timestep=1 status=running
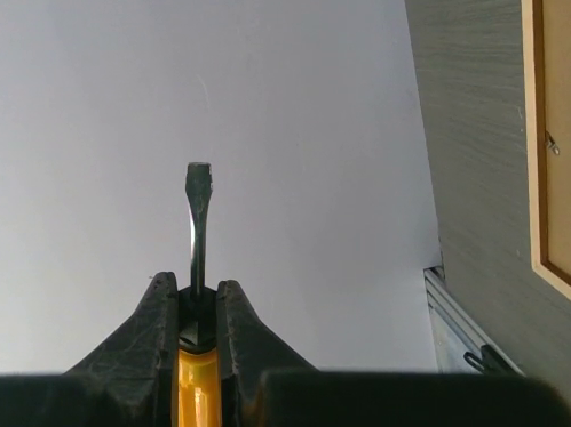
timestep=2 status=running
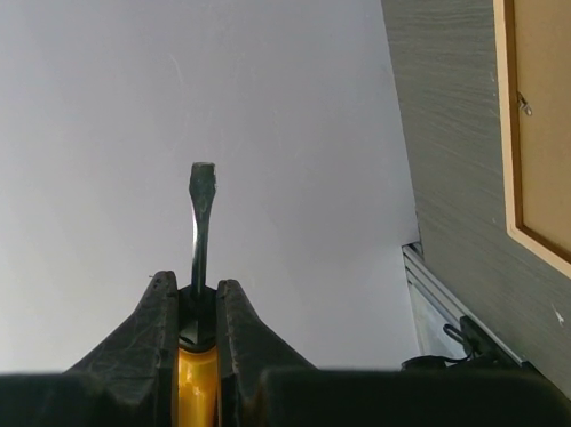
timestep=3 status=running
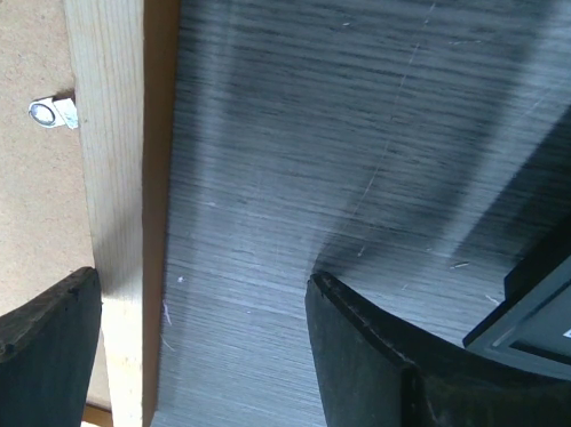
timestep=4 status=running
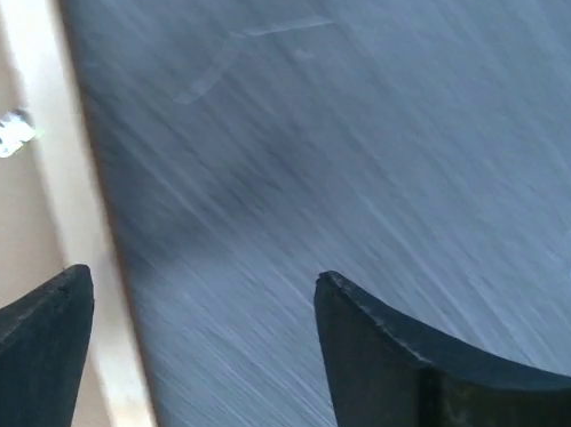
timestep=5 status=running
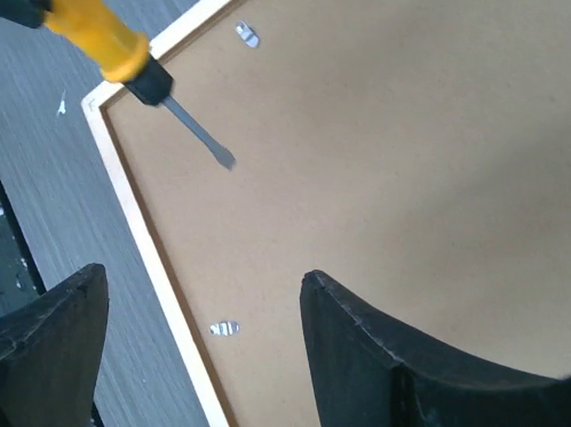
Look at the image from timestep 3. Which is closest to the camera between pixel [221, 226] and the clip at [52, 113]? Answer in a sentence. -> Of the clip at [52, 113] and pixel [221, 226], the one nearer the lens is the clip at [52, 113].
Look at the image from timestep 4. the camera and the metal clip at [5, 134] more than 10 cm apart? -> yes
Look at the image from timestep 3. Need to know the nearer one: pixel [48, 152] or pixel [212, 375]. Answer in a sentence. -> Checking pixel [48, 152] against pixel [212, 375], the one with less depth is pixel [48, 152].
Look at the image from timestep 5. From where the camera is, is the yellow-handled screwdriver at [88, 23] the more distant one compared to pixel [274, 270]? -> no
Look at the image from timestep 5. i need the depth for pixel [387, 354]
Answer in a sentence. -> The depth of pixel [387, 354] is 8.6 cm.
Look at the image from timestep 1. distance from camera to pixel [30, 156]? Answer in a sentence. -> The estimated depth of pixel [30, 156] from the camera is 75.5 cm.
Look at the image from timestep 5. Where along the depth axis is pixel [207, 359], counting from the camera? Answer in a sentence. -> Pixel [207, 359] sits 33.8 cm from the camera.
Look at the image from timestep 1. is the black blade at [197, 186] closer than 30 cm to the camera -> yes
